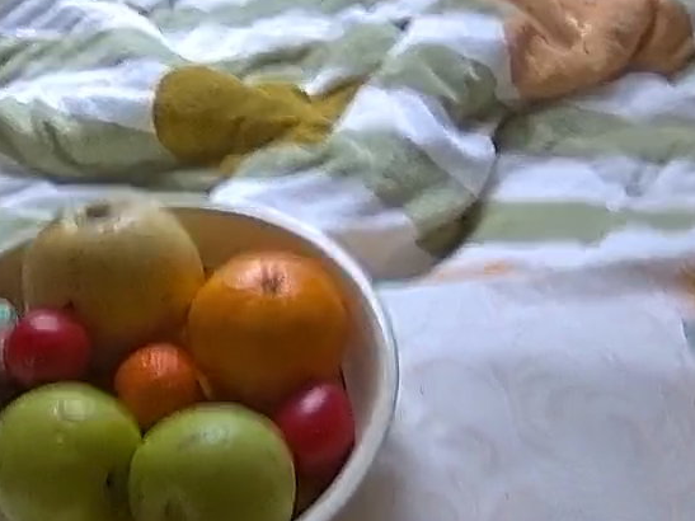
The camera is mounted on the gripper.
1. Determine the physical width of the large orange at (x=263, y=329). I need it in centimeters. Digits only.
5.7
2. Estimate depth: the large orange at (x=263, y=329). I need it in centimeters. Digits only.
33.1
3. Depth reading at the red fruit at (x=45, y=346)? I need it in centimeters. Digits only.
32.4
